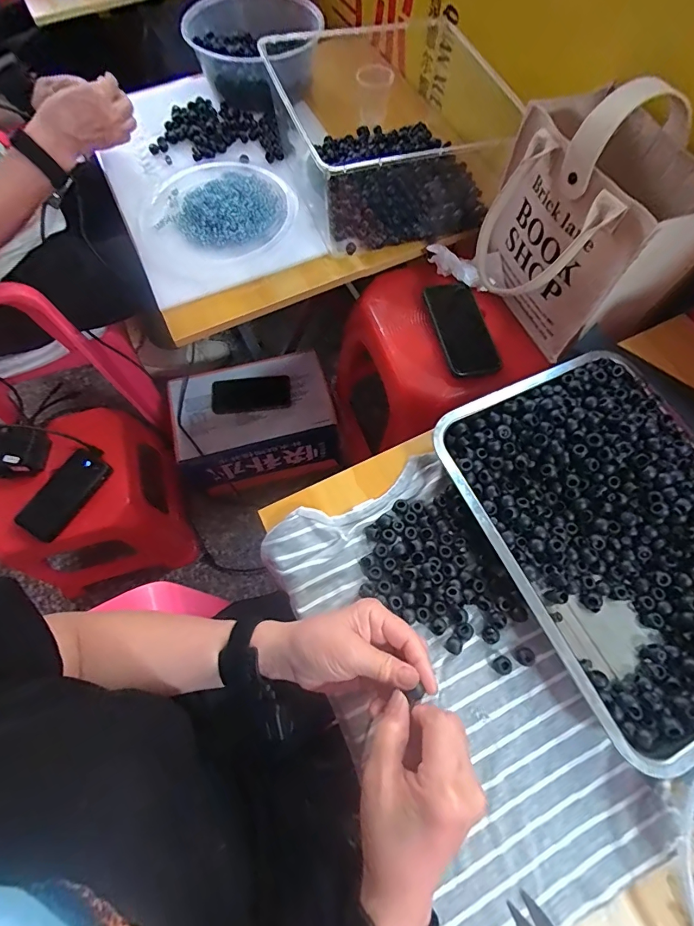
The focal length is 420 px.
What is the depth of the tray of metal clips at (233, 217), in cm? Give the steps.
Edges: (151, 211), (297, 211)
Real span ≈ 22.6 cm
Span in pixels = 297 − 151 = 146 px
Depth = focal length × real span ÷ span in pixels = 420 × 22.6 ÷ 146 = 65.0 cm
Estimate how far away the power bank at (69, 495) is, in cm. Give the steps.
Edges: (99, 452), (28, 534)
Real span ≈ 18.4 cm
Span in pixels = √((99 − 28)² + (534 − 452)²) = 108 px
Depth = focal length × real span ÷ span in pixels = 420 × 18.4 ÷ 108 = 71.6 cm
